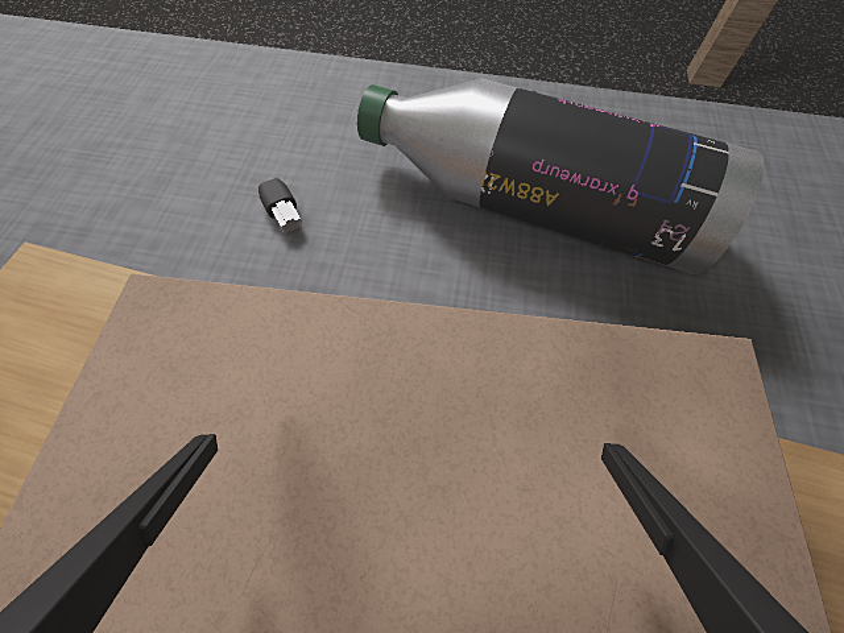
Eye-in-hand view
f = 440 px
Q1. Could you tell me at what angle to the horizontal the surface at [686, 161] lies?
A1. roughly 16 degrees

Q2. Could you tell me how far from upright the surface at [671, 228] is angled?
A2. roughly 19 degrees

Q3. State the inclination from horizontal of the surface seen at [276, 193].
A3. roughly 1 degree

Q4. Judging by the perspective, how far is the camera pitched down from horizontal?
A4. roughly 62 degrees

